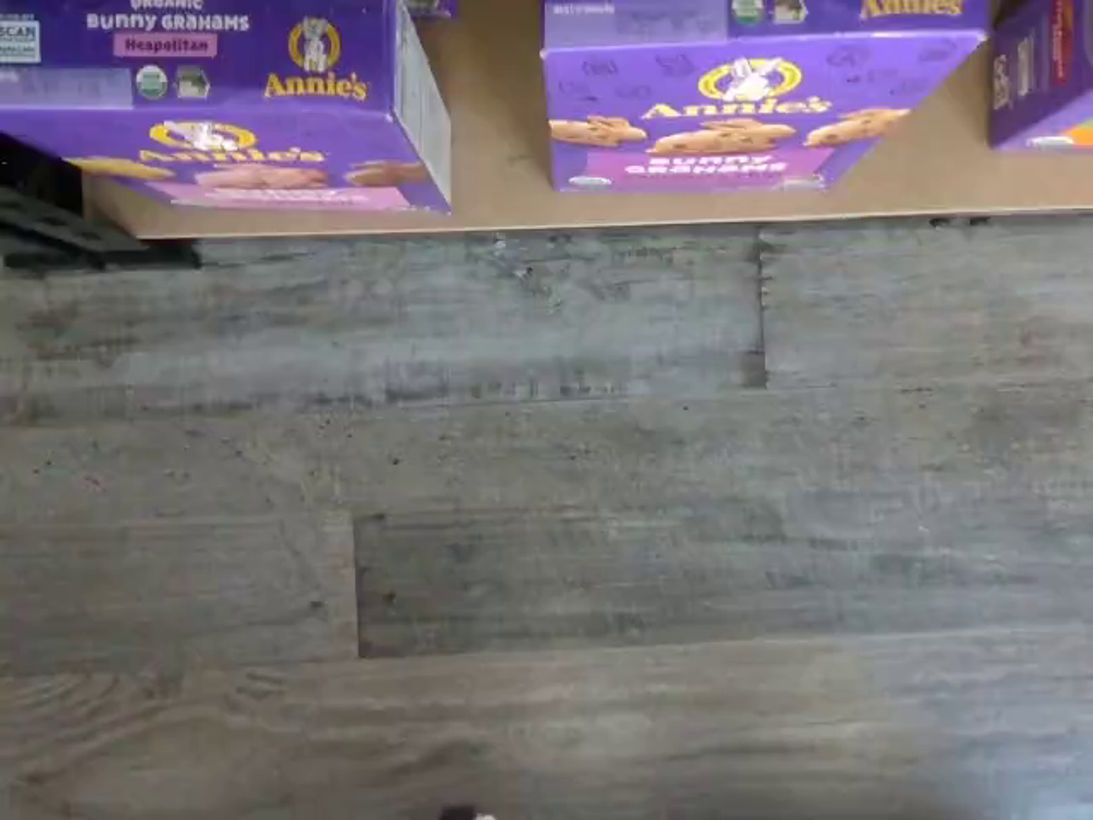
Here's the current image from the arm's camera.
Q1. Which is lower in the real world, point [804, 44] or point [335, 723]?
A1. point [335, 723]

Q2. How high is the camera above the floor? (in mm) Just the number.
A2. 589

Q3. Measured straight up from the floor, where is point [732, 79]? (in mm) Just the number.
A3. 241

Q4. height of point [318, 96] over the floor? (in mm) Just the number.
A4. 272

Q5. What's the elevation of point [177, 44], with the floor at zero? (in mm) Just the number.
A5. 274

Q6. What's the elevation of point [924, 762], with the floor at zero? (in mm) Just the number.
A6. 0

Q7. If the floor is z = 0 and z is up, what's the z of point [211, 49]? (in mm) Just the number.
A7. 274

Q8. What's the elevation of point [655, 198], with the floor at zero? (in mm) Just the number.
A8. 73

